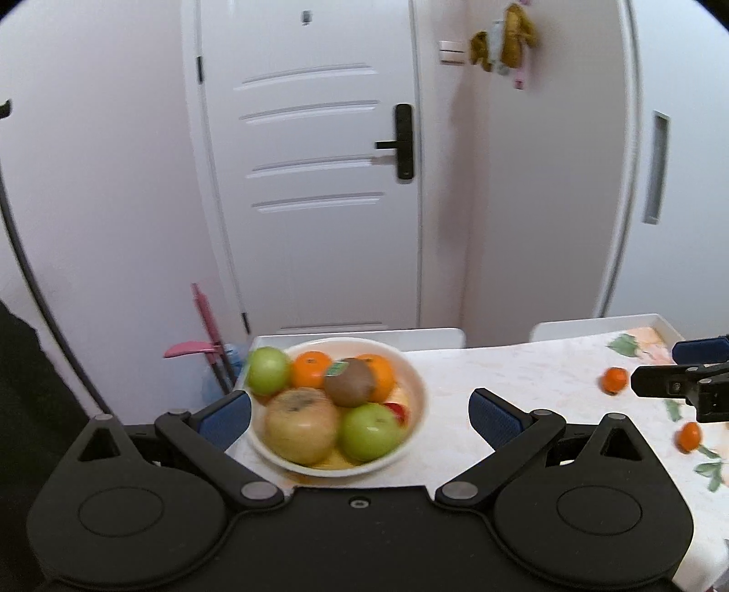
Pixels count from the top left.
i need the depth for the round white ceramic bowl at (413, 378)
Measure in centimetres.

37.7 centimetres, roughly.

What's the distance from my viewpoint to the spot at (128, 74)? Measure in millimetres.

Around 591 millimetres.

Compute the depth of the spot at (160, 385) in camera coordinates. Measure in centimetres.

That's 86.7 centimetres.

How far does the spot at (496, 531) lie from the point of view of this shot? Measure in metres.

0.049 metres, roughly.

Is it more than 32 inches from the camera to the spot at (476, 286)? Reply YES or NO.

YES.

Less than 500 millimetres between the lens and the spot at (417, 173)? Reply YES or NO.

NO.

